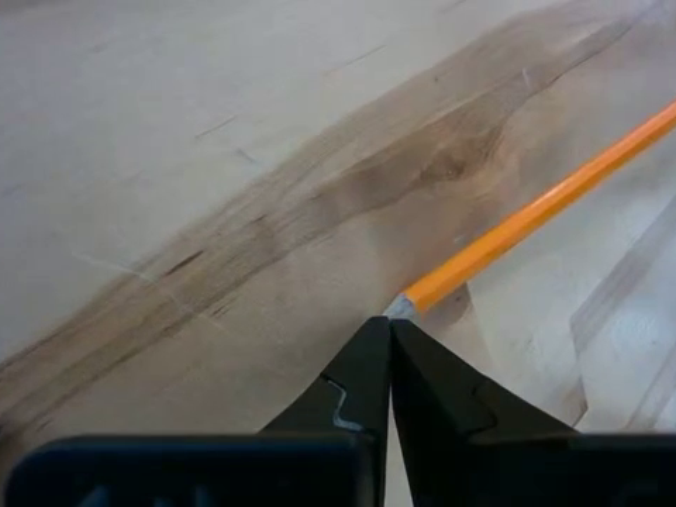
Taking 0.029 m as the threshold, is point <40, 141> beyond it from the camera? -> Yes.
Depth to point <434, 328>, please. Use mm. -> 121 mm, roughly.
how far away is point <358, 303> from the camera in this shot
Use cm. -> About 10.5 cm from the camera.
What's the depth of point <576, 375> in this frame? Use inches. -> Close to 6.5 in.
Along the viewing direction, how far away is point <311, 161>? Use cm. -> It's about 9.6 cm away.
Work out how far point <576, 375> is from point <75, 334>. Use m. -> 0.163 m or so.
